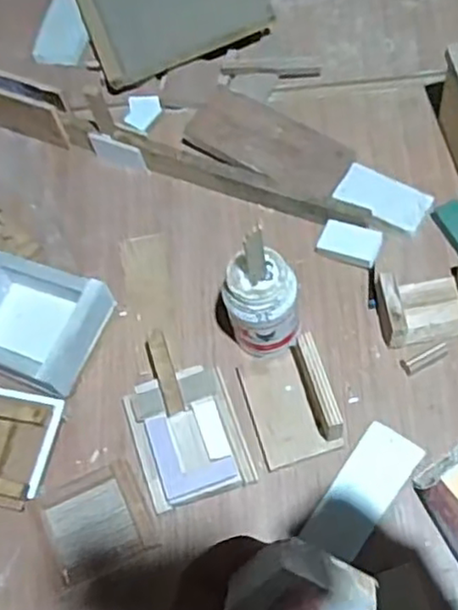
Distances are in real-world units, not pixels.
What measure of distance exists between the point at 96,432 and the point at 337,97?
0.545 m

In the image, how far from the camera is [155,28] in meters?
0.966

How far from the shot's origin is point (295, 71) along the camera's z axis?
959mm

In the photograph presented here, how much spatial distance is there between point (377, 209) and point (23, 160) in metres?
0.480

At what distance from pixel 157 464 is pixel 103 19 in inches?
24.98

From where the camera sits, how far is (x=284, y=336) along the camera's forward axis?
2.490ft

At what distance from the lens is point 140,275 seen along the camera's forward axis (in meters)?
0.854

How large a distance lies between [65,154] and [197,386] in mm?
409

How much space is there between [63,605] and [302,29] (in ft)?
2.650

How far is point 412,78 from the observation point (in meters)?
0.944

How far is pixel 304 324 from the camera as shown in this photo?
2.599ft

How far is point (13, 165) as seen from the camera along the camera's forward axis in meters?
0.961

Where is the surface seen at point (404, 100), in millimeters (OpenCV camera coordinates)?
(241, -270, 929)

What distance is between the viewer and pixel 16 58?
1.035 metres

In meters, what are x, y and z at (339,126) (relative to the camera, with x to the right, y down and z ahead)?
(0.150, -0.230, 0.916)

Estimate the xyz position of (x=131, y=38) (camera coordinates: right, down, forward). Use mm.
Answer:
(-124, -345, 965)

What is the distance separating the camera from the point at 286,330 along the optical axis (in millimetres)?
730

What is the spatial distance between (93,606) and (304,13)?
0.828 meters
